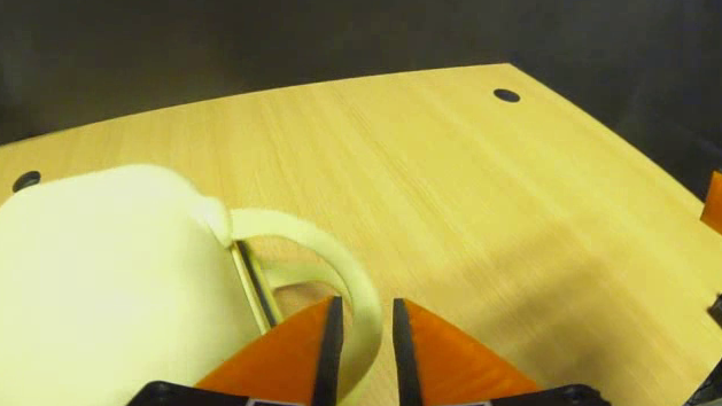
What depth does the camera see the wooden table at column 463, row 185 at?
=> approximately 0.490 m
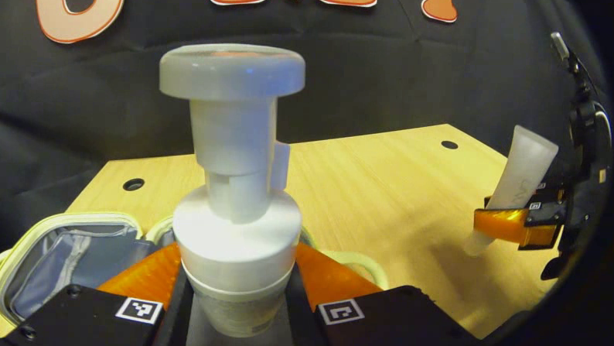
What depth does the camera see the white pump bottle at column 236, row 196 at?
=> approximately 0.077 m
